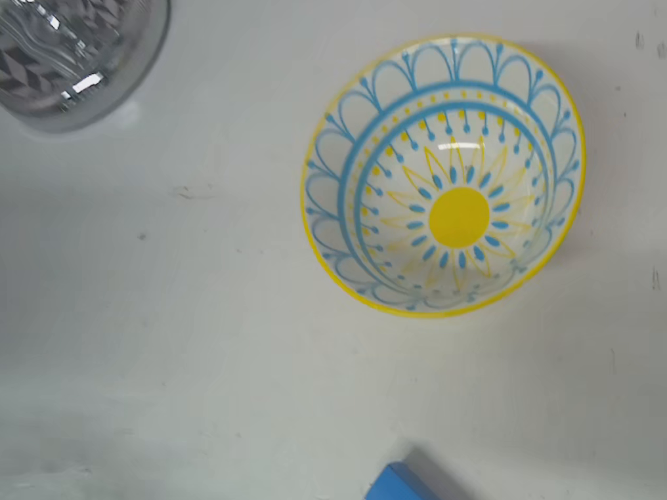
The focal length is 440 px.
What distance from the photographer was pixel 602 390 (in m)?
0.169

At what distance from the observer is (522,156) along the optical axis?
19.5 cm

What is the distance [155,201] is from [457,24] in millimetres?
218

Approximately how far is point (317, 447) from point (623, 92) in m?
0.232

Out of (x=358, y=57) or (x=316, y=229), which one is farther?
(x=358, y=57)

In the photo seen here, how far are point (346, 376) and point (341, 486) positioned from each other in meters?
0.049

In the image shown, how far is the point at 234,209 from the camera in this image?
29.2 centimetres

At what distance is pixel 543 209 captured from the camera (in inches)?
7.00

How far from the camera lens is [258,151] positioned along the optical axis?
0.301m

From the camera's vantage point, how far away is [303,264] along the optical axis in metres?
0.257

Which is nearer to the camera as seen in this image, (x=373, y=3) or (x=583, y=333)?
(x=583, y=333)

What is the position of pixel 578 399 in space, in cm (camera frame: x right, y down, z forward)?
(10.8, 6.1, 17.2)

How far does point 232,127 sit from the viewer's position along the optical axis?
1.042 feet

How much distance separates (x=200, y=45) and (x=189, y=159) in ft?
0.290

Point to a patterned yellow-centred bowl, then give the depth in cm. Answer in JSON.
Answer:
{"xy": [446, 174], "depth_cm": 22.0}

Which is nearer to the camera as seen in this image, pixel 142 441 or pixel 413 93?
pixel 413 93

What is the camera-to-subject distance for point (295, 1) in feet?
1.104

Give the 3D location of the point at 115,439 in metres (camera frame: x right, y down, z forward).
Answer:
(-0.119, 0.101, 0.269)
